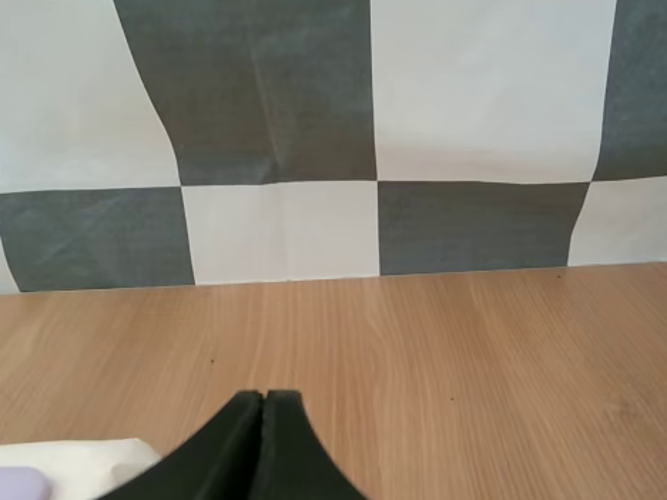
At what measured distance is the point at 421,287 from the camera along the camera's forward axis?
1.222 ft

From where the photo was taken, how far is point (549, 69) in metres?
0.363

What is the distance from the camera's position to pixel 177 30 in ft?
1.174

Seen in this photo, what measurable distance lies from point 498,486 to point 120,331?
26.6 cm

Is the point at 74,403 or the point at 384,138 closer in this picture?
the point at 74,403

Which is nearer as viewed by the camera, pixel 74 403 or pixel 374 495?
pixel 374 495

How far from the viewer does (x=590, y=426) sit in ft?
0.881

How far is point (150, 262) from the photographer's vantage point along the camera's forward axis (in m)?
0.454

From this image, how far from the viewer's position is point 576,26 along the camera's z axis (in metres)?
0.350

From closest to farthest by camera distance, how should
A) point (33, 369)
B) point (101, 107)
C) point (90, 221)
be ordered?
point (33, 369)
point (101, 107)
point (90, 221)

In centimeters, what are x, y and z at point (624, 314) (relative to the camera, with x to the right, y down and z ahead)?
(18.2, 4.0, 34.3)

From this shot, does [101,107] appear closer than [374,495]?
No

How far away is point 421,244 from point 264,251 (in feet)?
0.411

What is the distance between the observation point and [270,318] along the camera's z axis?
359 mm

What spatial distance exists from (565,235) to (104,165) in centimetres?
35.8

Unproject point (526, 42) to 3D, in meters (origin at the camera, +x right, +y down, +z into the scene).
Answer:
(0.124, -0.133, 0.355)

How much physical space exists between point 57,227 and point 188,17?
0.206 metres

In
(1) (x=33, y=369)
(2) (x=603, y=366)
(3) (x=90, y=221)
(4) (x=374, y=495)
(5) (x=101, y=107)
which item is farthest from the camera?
(3) (x=90, y=221)

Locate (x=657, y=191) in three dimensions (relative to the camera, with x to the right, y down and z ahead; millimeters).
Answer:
(237, -43, 403)

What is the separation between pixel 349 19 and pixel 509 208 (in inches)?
7.09

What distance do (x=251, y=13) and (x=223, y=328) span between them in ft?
0.663

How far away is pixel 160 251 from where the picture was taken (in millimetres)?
451

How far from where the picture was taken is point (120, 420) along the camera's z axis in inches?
11.92
